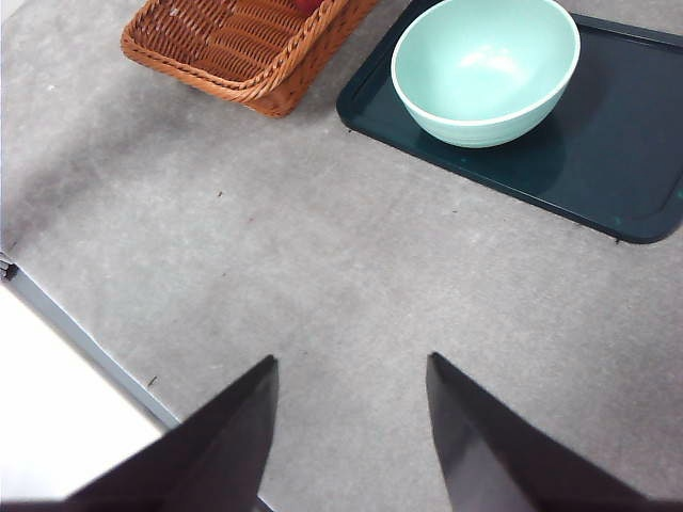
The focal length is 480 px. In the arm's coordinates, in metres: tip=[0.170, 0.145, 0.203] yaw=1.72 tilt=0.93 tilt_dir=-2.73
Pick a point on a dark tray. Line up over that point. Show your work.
Dark tray: pixel (601, 164)
Going straight down, the gripper lands at: (451, 457)
Gap right in the picture: about 0.117 m
Gap up in the picture: about 0.177 m
Picture right, in the arm's axes = (cos(yaw), sin(yaw)) = (cos(1.72), sin(1.72)) = (-0.149, 0.989)
Picture up, in the arm's axes = (-sin(yaw), cos(yaw)) = (-0.989, -0.149)
Move = gap right * picture right + gap up * picture up = 0.117 * (-0.149, 0.989) + 0.177 * (-0.989, -0.149) = (-0.192, 0.089) m
New position = tip + move = (0.170, 0.145) + (-0.192, 0.089) = (-0.022, 0.234) m
Distance to move = sqrt((-0.192)^2 + 0.089^2) = 0.212 m
Already lined up (within 0.02 m)? 0.212 >= 0.02, so no
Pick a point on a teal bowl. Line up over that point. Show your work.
Teal bowl: pixel (482, 68)
Going straight down, the gripper lands at: (451, 457)
Gap right in the picture: about 0.053 m
Gap up in the picture: about 0.272 m
Picture right, in the arm's axes = (cos(yaw), sin(yaw)) = (cos(1.72), sin(1.72)) = (-0.149, 0.989)
Picture up, in the arm's axes = (-sin(yaw), cos(yaw)) = (-0.989, -0.149)
Move = gap right * picture right + gap up * picture up = 0.053 * (-0.149, 0.989) + 0.272 * (-0.989, -0.149) = (-0.277, 0.012) m
New position = tip + move = (0.170, 0.145) + (-0.277, 0.012) = (-0.107, 0.157) m
Distance to move = sqrt((-0.277)^2 + 0.012^2) = 0.277 m
Already lined up (within 0.02 m)? 0.277 >= 0.02, so no
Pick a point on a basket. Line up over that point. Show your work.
Basket: pixel (254, 53)
Going straight down, the gripper lands at: (451, 457)
Gap right in the picture: about -0.148 m
Gap up in the picture: about 0.356 m
Picture right, in the arm's axes = (cos(yaw), sin(yaw)) = (cos(1.72), sin(1.72)) = (-0.149, 0.989)
Picture up, in the arm's axes = (-sin(yaw), cos(yaw)) = (-0.989, -0.149)
Move = gap right * picture right + gap up * picture up = -0.148 * (-0.149, 0.989) + 0.356 * (-0.989, -0.149) = (-0.330, -0.199) m
New position = tip + move = (0.170, 0.145) + (-0.330, -0.199) = (-0.160, -0.054) m
Distance to move = sqrt((-0.330)^2 + (-0.199)^2) = 0.385 m
Already lined up (within 0.02 m)? 0.385 >= 0.02, so no
